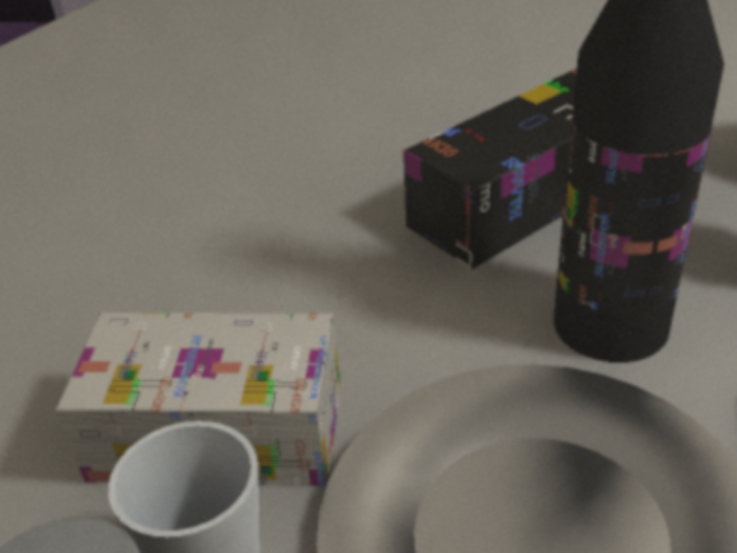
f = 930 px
**Who is nearer to the camera, point (561, 349) or point (529, 507)?**
Point (529, 507).

**Is point (689, 404) more remote from the camera than the cup @ (187, 496)? Answer yes or no.**
Yes.

**For this image, determine the depth of point (520, 490). Report lengths in m.**
0.491 m.

**Range to point (544, 514) (m)?**
0.478 m.

**Camera distance of point (129, 341) (m)?**
0.521 m.

